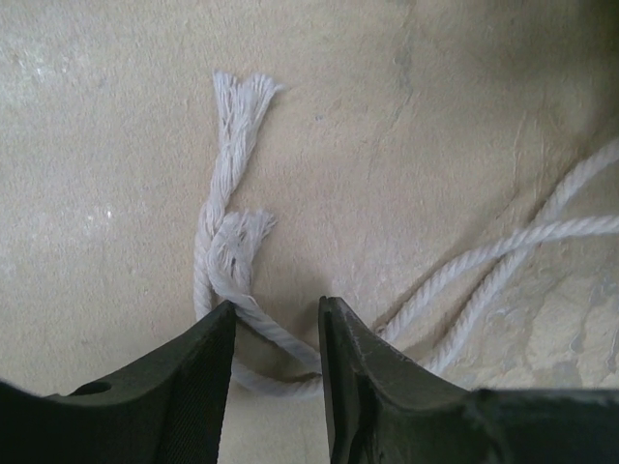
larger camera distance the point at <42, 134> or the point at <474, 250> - the point at <474, 250>
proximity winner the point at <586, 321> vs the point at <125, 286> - the point at <125, 286>
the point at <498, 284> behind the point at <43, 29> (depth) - 34 millimetres
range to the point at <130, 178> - 139 millimetres
